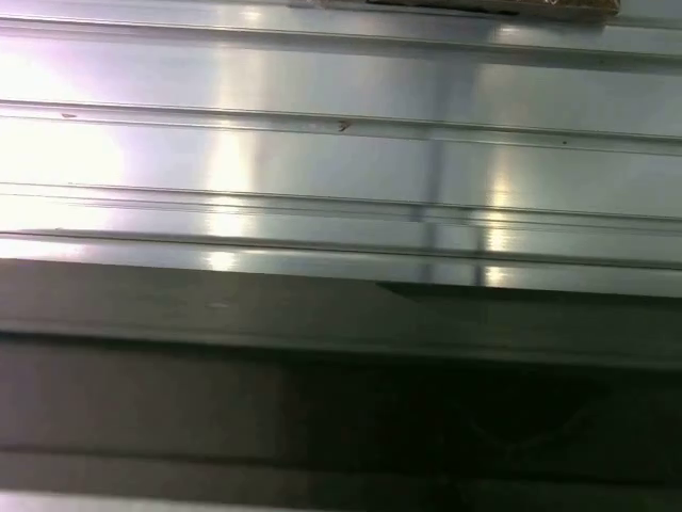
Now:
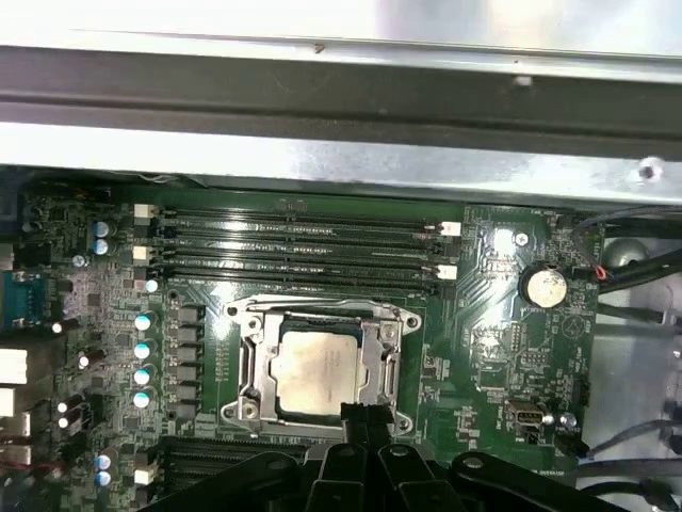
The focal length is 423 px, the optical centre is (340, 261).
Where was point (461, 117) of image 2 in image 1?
moved
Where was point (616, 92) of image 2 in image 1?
moved
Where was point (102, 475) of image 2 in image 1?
out of view
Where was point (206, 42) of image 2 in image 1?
[214, 118]
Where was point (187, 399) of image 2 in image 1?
out of view
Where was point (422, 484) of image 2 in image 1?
on the gripper
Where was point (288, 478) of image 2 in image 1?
on the gripper
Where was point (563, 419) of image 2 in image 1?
out of view
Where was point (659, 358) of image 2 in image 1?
out of view
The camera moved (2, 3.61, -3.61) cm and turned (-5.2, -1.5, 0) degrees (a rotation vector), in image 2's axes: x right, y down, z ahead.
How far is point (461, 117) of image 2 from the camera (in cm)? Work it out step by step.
Match in image 1: it moved, so can't triangulate
Estimated depth ≈ 6.7 cm
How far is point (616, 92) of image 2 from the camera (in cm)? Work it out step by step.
Match in image 1: it moved, so can't triangulate
Estimated depth ≈ 6.6 cm
